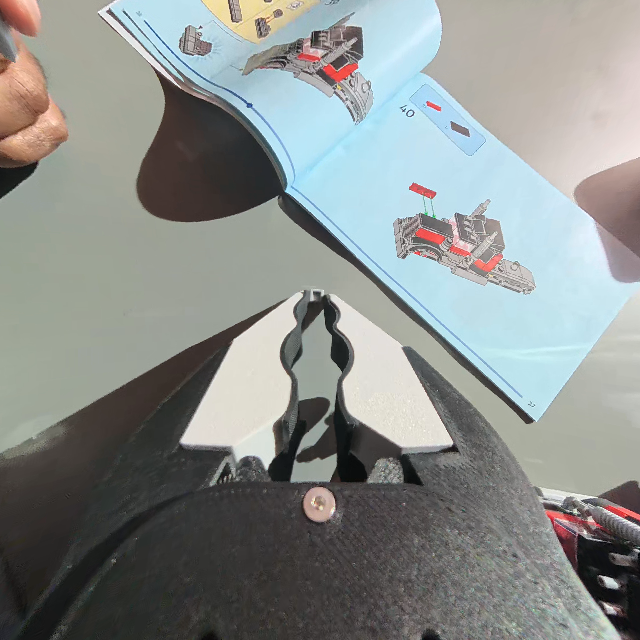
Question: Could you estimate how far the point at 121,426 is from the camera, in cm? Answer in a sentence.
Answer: Relative to the camera, the point at 121,426 sits at a depth of 14.0 cm.

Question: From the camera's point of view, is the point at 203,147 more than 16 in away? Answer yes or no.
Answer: no

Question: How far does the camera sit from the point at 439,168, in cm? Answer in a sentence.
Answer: From where the picture was taken, the point at 439,168 is about 17.2 cm away.

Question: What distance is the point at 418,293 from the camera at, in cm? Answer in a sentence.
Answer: The range from the camera to the point at 418,293 is 15.9 cm.

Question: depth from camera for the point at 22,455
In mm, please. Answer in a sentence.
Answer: The point at 22,455 has a depth from the camera of 136 mm.

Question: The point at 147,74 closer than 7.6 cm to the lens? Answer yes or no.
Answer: no

